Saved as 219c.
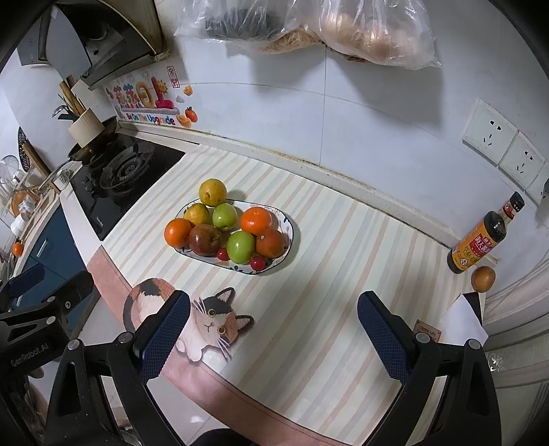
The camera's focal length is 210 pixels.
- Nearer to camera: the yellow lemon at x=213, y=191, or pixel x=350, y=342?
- pixel x=350, y=342
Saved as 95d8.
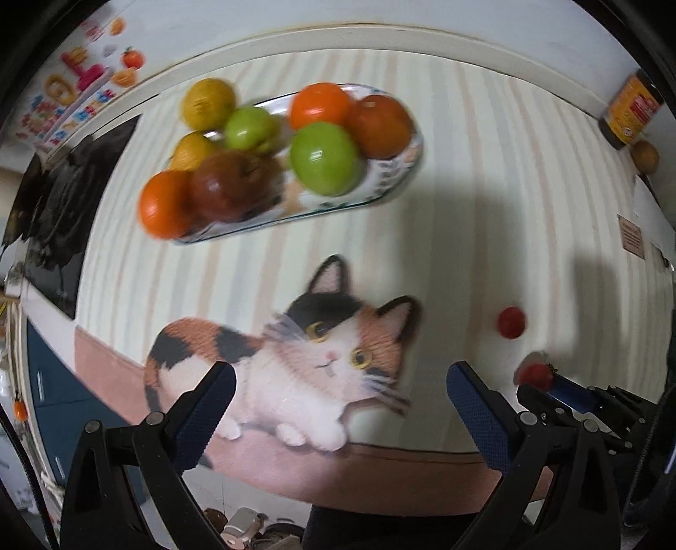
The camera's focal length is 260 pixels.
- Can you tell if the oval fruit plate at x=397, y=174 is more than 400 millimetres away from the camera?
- no
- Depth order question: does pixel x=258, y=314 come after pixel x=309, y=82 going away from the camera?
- no
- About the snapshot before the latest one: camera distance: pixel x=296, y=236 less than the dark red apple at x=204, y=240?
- no
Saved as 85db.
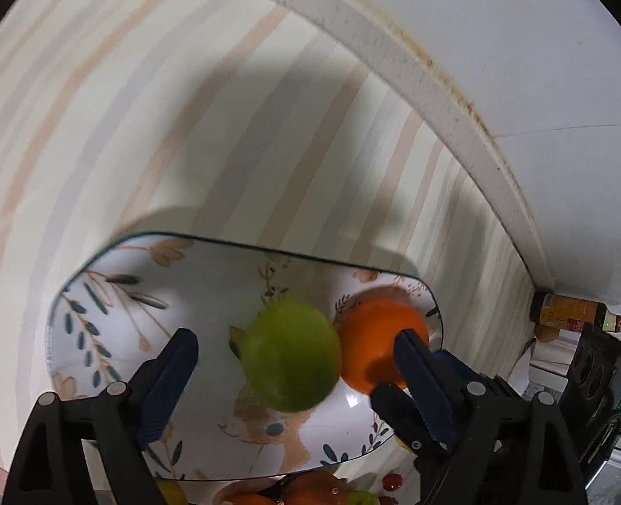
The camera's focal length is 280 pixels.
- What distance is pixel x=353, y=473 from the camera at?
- about 228 millimetres
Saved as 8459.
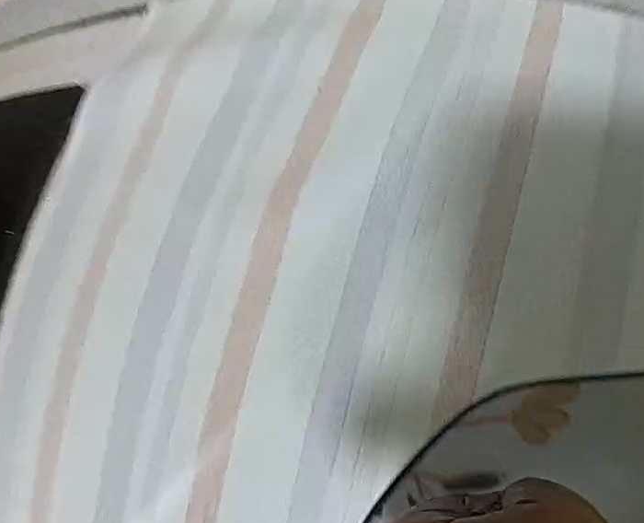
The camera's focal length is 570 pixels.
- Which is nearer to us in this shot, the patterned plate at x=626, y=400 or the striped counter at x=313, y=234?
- the patterned plate
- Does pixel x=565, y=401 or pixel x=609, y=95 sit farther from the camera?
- pixel x=609, y=95
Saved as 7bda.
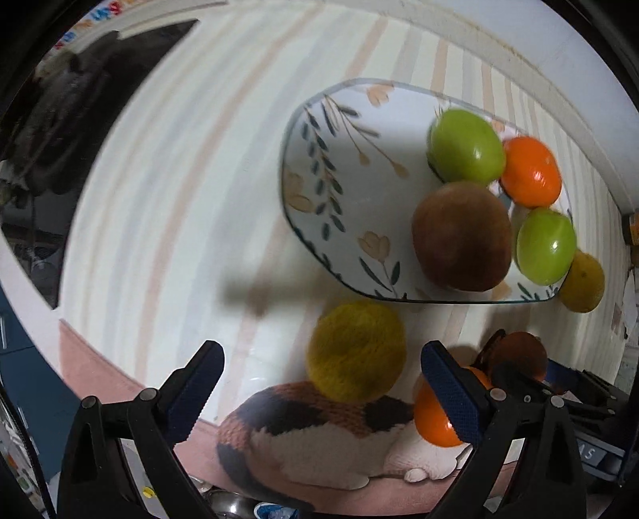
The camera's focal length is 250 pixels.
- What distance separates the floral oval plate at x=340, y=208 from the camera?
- about 153 millimetres
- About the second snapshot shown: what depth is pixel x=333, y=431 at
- about 193 millimetres
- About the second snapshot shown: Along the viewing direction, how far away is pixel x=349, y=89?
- about 215 millimetres
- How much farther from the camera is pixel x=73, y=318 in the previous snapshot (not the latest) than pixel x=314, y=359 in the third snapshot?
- 119 millimetres
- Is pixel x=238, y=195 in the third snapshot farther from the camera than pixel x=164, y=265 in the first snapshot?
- no
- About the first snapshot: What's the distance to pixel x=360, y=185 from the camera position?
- about 456 millimetres
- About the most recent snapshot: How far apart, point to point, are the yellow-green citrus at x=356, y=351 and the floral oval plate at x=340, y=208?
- about 90 millimetres
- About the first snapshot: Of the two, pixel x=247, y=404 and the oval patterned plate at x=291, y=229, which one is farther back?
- the oval patterned plate at x=291, y=229
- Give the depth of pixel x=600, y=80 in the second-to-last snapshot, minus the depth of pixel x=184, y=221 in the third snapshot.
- 71 millimetres
